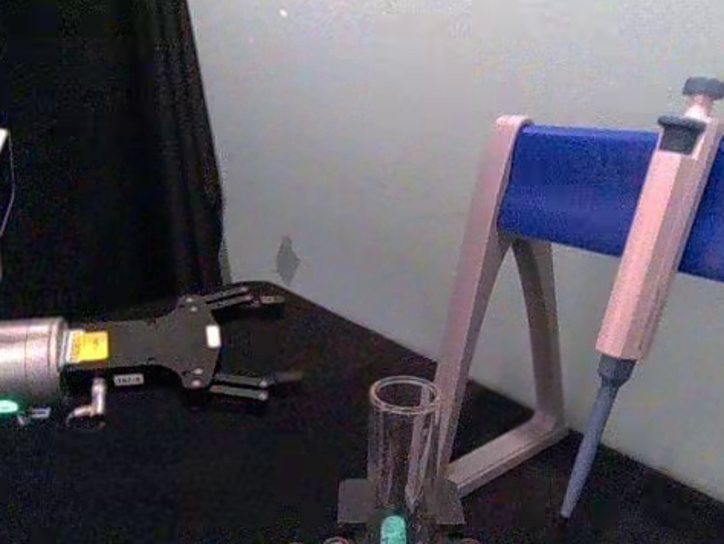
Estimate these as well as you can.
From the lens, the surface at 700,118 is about 27.6 centimeters away.
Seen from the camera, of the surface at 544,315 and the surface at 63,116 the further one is the surface at 63,116.
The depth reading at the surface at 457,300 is 41.0 centimeters.
